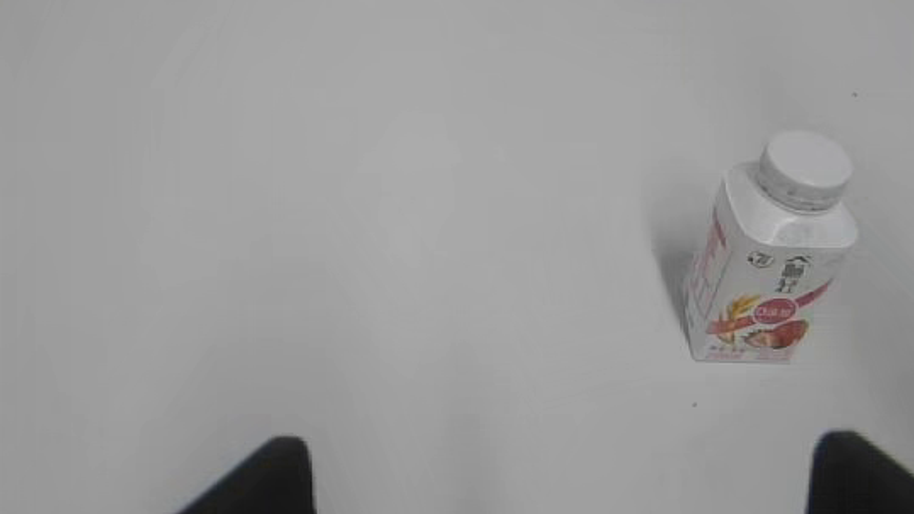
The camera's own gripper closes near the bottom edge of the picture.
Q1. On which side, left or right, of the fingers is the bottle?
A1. right

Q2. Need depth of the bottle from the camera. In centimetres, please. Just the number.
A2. 36.0

